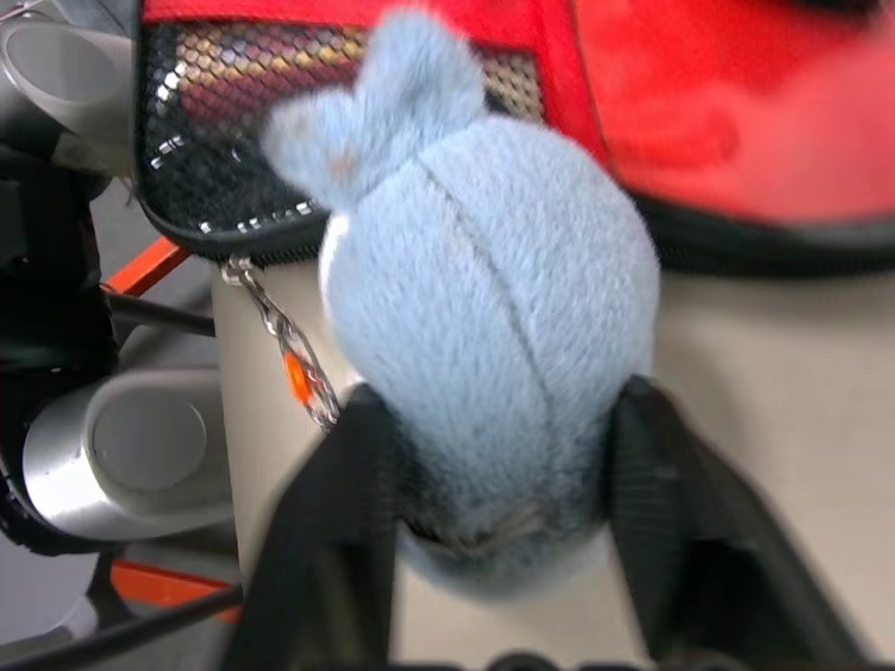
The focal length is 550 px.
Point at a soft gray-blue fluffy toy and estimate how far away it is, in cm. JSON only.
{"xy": [474, 322], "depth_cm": 7.4}
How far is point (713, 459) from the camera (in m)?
0.070
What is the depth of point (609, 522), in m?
0.086
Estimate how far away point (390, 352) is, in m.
0.077
